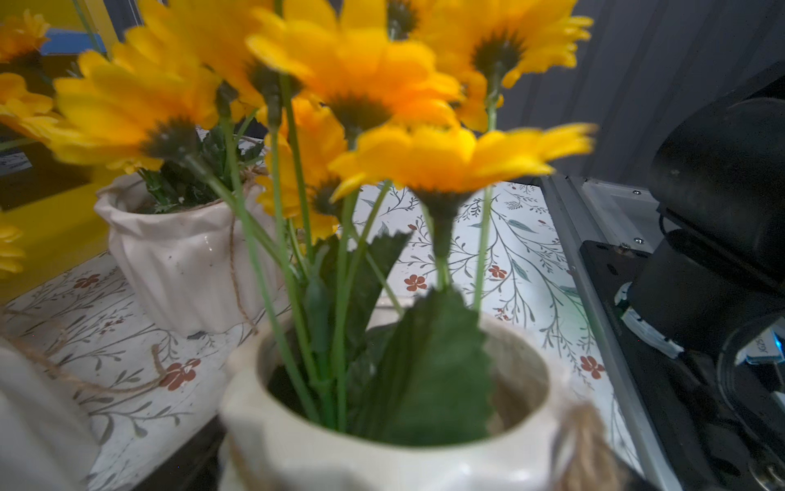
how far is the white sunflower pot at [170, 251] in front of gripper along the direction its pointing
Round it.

approximately 0.06 metres

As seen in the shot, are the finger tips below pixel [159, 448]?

no

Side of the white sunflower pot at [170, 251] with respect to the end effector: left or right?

left

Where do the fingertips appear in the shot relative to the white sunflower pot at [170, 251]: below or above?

below

